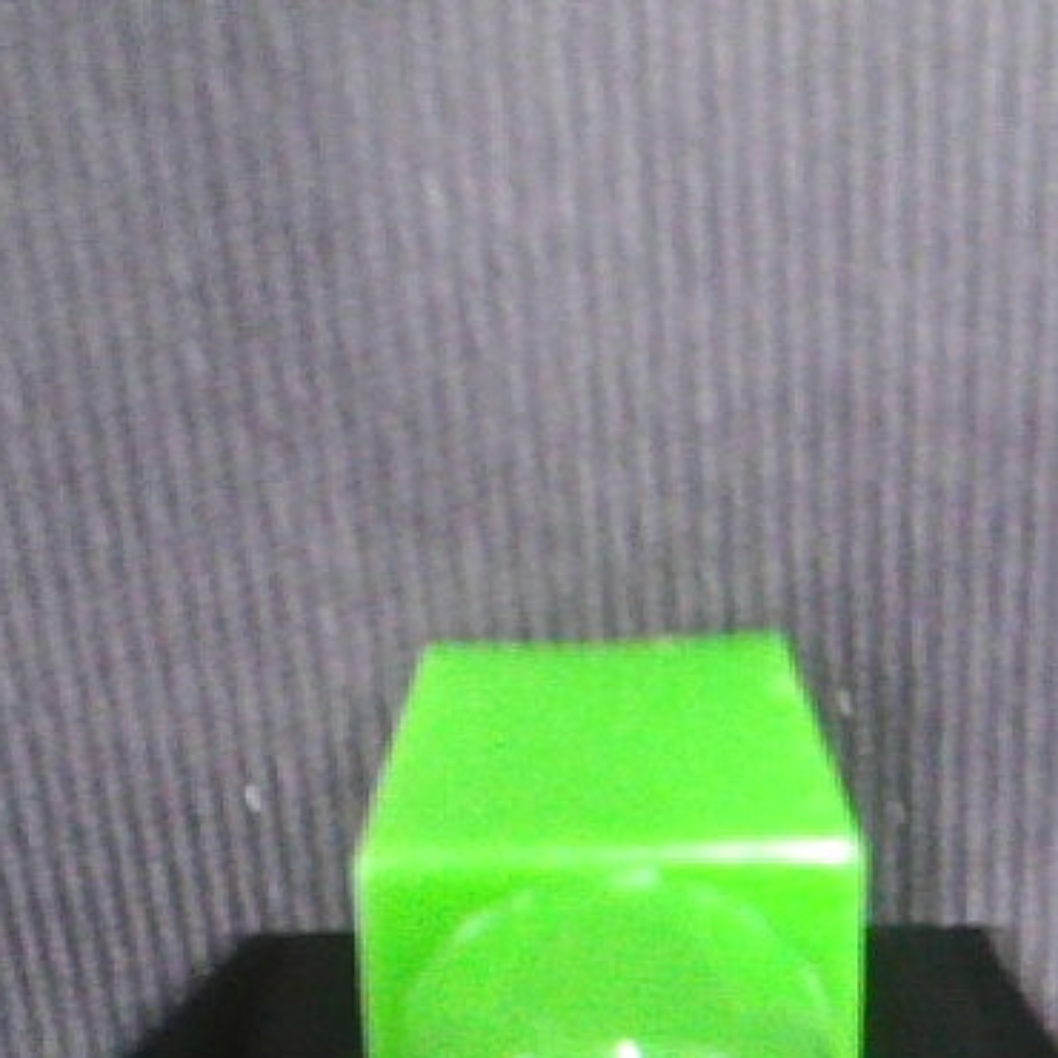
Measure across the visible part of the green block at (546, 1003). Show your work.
True size ≈ 3.0 cm
Opposite edges: (364, 1003), (859, 1003)
Size in pixels = 859 − 364 = 495 px
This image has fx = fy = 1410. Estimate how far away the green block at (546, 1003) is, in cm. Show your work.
Distance from the camera = focal length × true size / size in pixels = 1410 × 3.0 / 495 = 8.5 cm
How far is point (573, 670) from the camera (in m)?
0.108
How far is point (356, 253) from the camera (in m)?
0.112
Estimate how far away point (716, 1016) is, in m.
0.078
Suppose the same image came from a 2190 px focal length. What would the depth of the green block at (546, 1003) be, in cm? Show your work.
Distance from the camera = focal length × true size / size in pixels = 2190 × 3.0 / 495 = 13.3 cm
